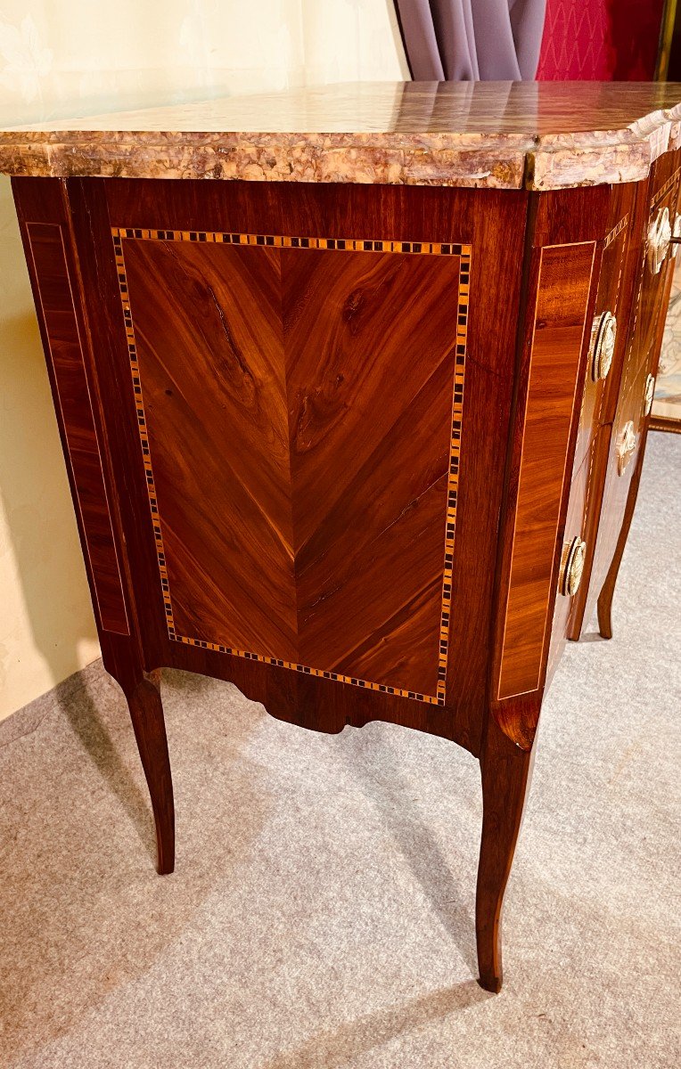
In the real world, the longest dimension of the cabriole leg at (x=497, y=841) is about 11.4 inches.
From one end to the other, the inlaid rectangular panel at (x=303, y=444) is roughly 17.9 inches.
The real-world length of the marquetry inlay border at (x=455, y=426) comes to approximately 17.1 inches.
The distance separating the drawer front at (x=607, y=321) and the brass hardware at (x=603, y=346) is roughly 0.9 inches.
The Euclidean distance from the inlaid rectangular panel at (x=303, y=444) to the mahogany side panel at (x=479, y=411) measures 7.3 inches.
